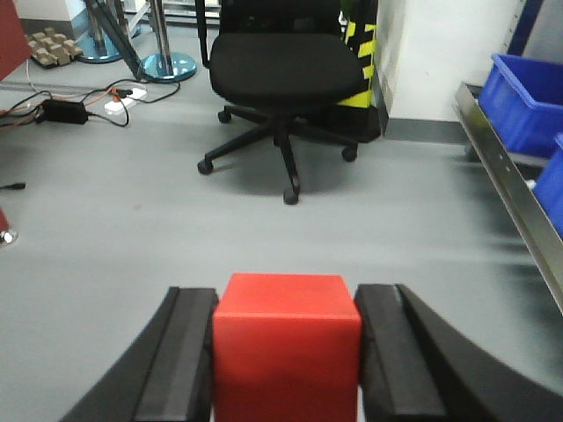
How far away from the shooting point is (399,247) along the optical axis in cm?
145.4

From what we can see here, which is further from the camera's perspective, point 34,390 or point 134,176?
point 134,176

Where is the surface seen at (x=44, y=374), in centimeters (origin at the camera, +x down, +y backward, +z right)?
(45.1, -111.3, -59.5)

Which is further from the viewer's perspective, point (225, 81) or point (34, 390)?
point (225, 81)

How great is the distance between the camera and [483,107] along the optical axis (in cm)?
144.3

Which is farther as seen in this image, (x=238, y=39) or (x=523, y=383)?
(x=238, y=39)

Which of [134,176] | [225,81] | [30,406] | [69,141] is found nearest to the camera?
[30,406]

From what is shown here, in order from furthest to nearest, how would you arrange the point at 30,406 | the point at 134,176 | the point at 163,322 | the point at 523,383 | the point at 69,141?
1. the point at 69,141
2. the point at 134,176
3. the point at 30,406
4. the point at 163,322
5. the point at 523,383

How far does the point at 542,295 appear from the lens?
136.3 centimetres

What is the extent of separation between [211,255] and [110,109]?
3.405 ft

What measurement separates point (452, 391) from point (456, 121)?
1915mm

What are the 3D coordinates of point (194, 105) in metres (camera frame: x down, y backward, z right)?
(-0.452, -2.190, -0.430)

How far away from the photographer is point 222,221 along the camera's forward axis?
1.550 metres

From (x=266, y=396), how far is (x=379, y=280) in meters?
1.351

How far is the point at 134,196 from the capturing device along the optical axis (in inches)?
62.03

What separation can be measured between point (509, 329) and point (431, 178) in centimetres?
62.9

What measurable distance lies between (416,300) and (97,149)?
6.350 feet

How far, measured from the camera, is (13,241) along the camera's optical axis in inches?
56.98

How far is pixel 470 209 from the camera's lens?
1.623 m

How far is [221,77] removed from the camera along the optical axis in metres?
1.471

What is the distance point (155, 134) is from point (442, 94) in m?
1.210

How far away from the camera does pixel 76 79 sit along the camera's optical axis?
8.171 ft

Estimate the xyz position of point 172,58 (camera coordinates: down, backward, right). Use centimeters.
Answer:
(-82.8, -263.8, -64.8)
